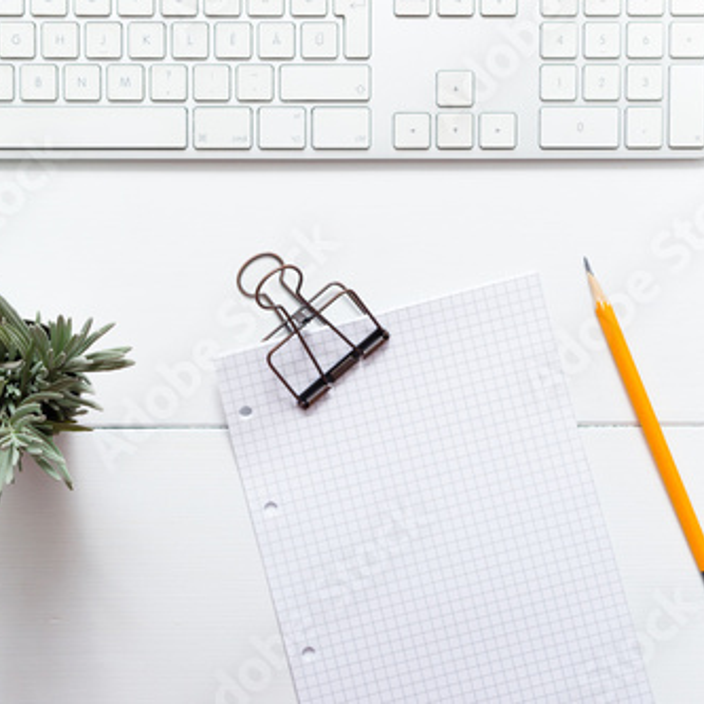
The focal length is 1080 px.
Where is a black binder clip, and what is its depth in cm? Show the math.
Pixel: (307, 318)
Opposite edges: (254, 256), (347, 373)
Size in the image = sqrt((347 - 254)^2 + (373 - 256)^2) = 149 px
True size: about 6.7 cm
Depth = focal length * true size / size in the image = 1080 * 6.7 / 149 = 48.6 cm
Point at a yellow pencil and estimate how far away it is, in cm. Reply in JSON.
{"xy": [656, 445], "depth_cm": 47.7}
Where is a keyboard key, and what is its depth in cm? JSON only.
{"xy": [62, 127], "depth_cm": 47.5}
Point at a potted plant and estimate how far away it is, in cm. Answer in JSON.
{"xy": [7, 387], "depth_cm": 43.0}
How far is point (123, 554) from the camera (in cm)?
48.2
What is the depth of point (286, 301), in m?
0.48
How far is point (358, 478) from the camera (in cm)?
48.0
